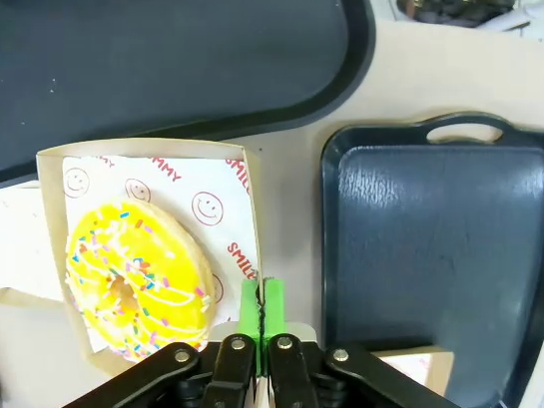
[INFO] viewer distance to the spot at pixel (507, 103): 312 millimeters
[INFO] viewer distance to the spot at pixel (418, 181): 326 millimeters
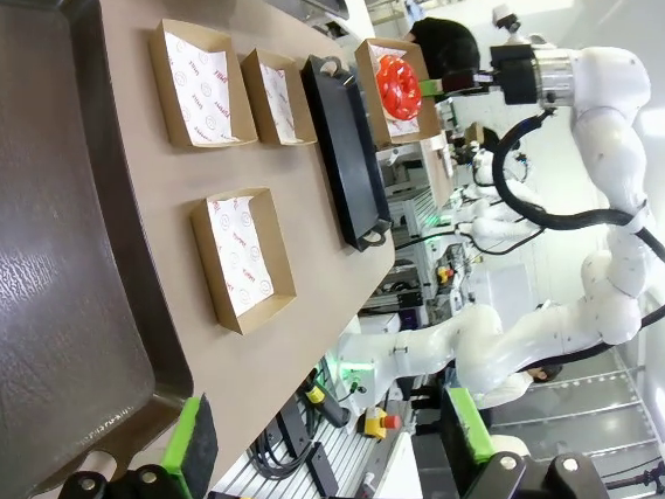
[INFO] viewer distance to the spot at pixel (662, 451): 2723 millimeters
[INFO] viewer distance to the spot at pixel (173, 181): 397 millimeters
